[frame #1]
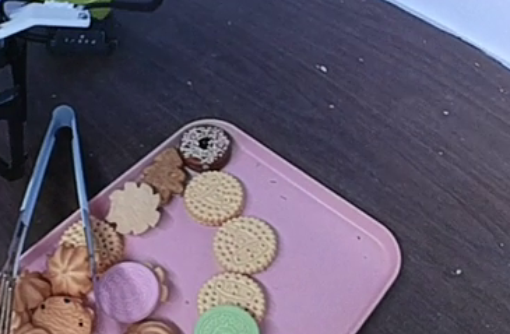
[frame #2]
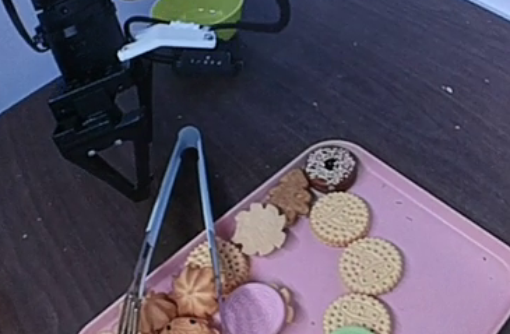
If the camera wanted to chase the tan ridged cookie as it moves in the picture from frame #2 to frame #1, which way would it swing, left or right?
left
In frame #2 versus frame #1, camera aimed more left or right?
left
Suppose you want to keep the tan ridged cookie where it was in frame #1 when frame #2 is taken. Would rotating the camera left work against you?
yes
